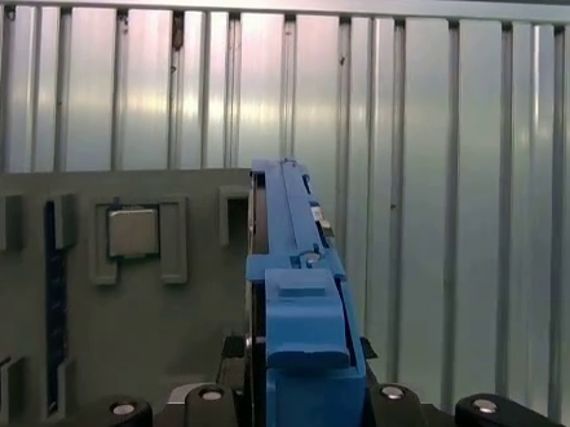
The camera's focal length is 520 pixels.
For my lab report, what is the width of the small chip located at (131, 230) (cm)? around 3.3 centimeters
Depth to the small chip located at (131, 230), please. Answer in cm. around 34.4 centimeters
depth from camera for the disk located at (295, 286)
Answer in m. around 0.123 meters
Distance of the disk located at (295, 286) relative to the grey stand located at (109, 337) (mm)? around 269 millimeters
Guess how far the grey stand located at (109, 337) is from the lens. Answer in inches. around 13.8 inches
